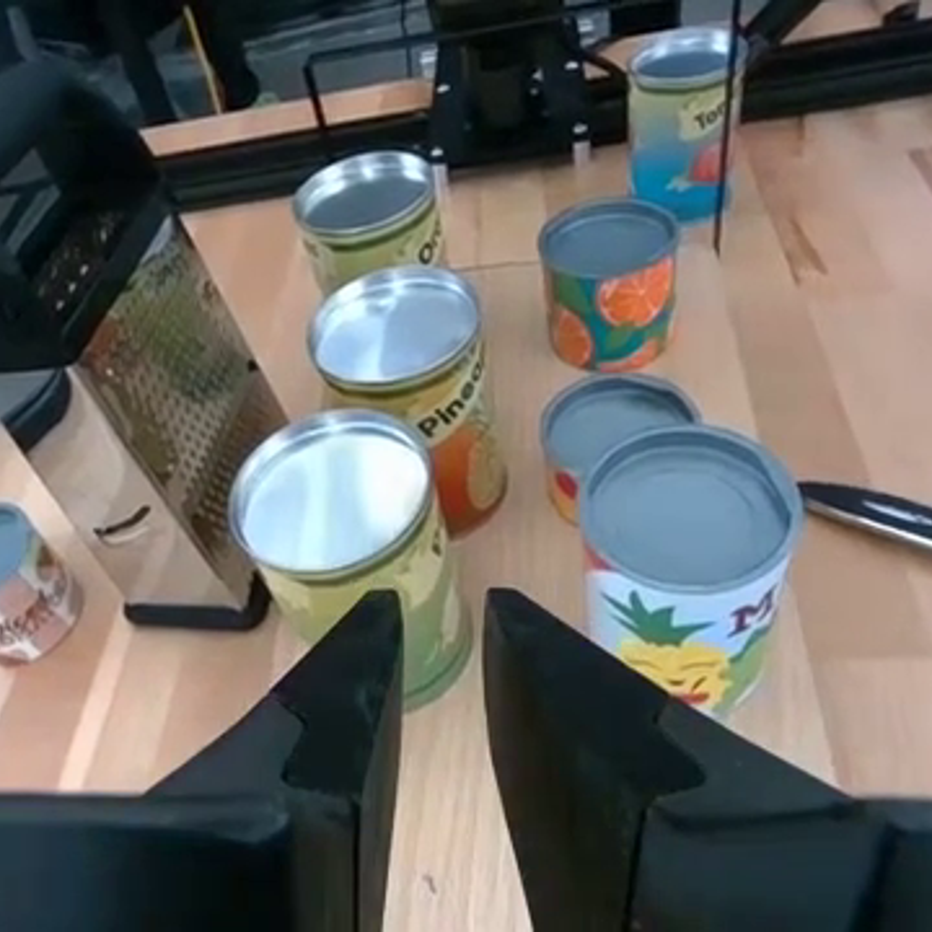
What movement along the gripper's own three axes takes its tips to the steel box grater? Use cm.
left by 11.3, up by 1.1, forward by 21.1
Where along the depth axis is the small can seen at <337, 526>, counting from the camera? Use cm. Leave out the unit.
26.5
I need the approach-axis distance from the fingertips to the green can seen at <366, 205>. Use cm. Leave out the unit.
31.0
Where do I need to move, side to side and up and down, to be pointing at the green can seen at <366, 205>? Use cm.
left by 0.8, up by 4.0
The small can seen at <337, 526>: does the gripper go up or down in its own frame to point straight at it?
down
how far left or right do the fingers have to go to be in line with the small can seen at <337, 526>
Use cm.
left by 1.7
